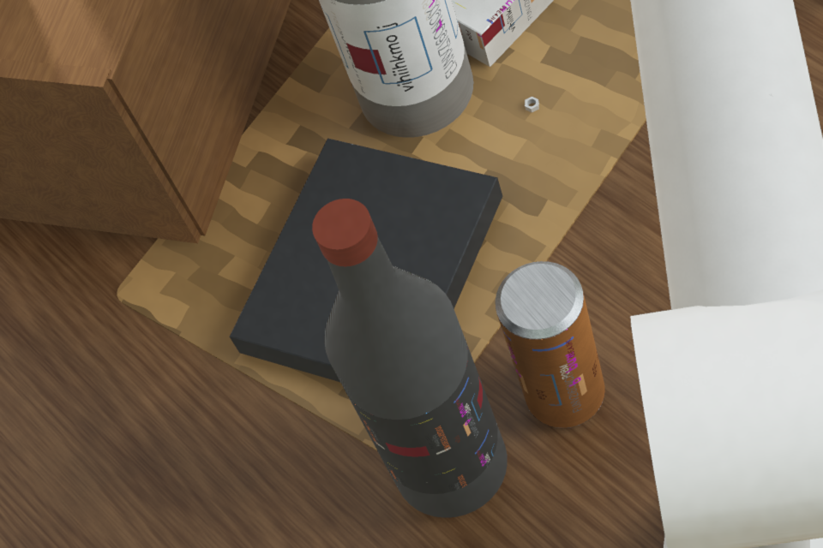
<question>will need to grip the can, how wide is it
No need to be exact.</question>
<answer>approx. 5cm</answer>
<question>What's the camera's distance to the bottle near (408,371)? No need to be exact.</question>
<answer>approx. 89cm</answer>
